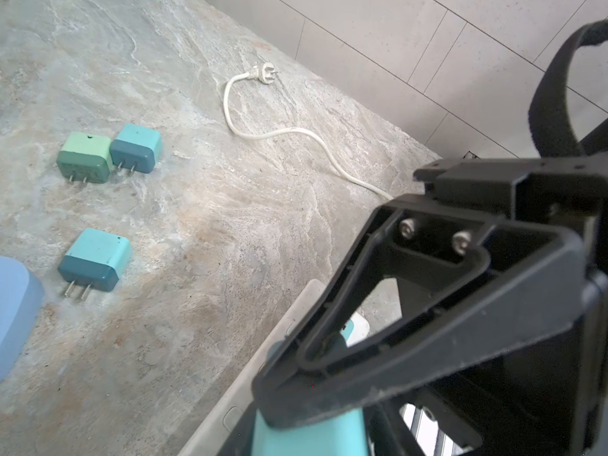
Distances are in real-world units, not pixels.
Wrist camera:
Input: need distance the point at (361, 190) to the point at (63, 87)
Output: 41.8 cm.
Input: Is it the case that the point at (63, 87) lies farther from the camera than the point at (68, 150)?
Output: Yes.
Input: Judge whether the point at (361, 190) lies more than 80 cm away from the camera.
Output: No.
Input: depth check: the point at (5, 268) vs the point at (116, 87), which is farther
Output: The point at (116, 87).
